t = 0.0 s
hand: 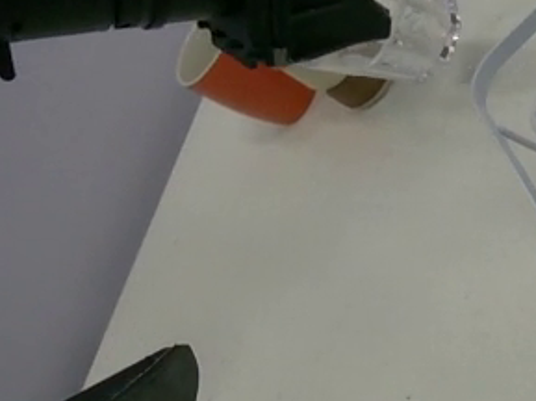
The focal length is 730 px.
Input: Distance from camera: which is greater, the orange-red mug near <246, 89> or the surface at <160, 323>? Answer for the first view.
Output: The surface at <160, 323>
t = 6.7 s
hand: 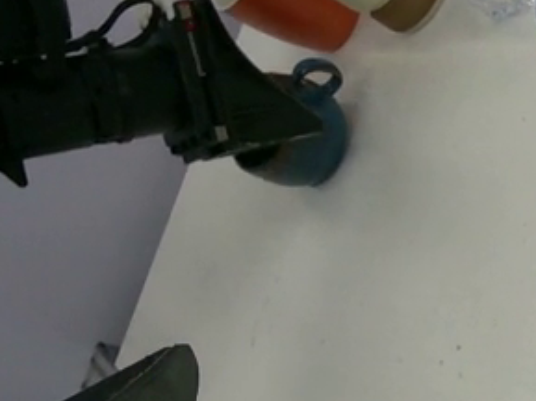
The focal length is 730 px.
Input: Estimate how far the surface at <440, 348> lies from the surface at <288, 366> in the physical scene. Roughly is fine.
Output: ~16cm
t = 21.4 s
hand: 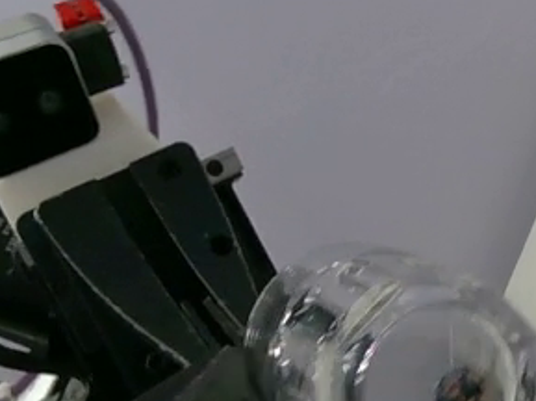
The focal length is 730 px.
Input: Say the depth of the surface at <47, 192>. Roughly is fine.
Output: ~26cm
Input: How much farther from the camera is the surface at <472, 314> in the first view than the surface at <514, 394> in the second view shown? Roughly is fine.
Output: 6cm
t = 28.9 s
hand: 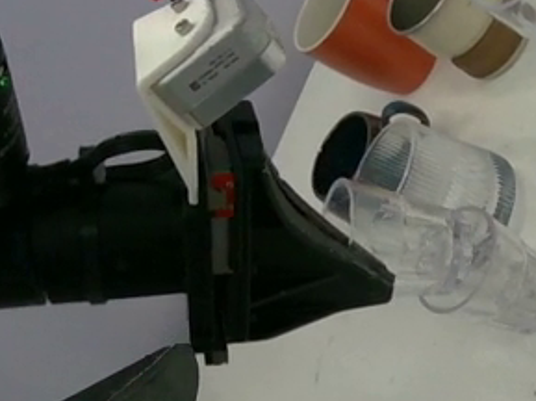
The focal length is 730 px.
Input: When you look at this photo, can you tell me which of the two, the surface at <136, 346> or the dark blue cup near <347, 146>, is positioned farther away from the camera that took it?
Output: The surface at <136, 346>
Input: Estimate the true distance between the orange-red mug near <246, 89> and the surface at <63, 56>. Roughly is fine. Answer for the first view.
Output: ~30cm
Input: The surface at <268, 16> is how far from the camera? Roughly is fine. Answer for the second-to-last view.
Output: ~78cm
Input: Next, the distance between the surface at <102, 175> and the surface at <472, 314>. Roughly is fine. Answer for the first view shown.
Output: ~57cm
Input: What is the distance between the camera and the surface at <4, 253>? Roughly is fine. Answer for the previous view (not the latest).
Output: ~29cm
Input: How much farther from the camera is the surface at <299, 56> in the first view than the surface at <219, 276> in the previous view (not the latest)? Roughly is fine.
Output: 15cm
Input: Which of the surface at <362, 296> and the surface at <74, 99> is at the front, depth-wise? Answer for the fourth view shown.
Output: The surface at <362, 296>
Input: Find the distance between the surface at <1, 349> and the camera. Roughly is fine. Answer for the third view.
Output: ~29cm
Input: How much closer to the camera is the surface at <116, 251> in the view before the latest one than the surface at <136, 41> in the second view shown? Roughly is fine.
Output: 25cm
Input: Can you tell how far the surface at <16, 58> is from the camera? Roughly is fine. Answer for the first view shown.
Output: ~83cm
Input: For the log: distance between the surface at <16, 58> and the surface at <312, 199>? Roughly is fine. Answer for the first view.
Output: ~39cm
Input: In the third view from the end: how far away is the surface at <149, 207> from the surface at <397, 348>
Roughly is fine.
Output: ~49cm
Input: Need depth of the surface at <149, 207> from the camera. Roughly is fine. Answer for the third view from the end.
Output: ~88cm
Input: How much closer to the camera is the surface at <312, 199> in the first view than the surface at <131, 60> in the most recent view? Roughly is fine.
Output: 20cm
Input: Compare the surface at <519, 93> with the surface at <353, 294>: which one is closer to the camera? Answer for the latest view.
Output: The surface at <353, 294>
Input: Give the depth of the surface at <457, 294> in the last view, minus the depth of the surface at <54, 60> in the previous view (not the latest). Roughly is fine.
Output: 13cm
